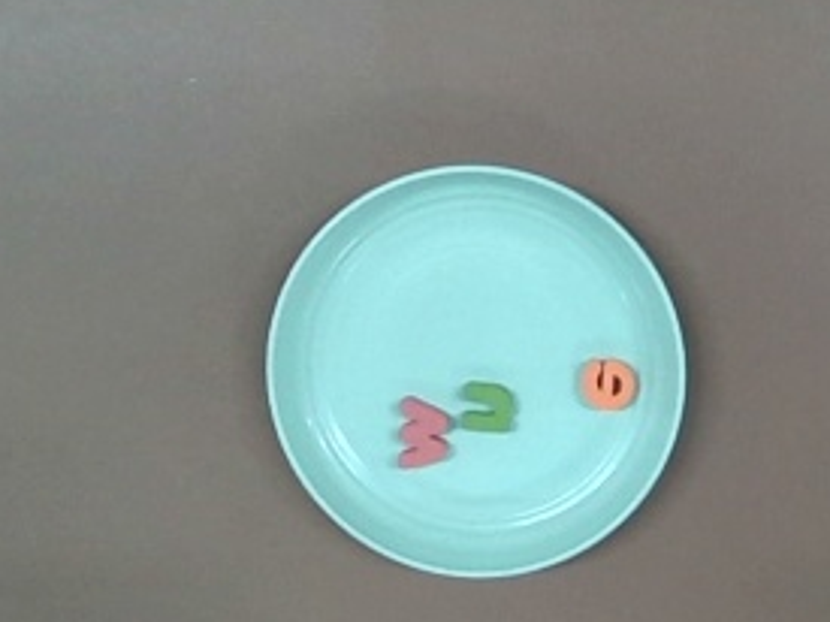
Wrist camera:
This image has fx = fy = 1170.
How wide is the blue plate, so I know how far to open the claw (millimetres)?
199
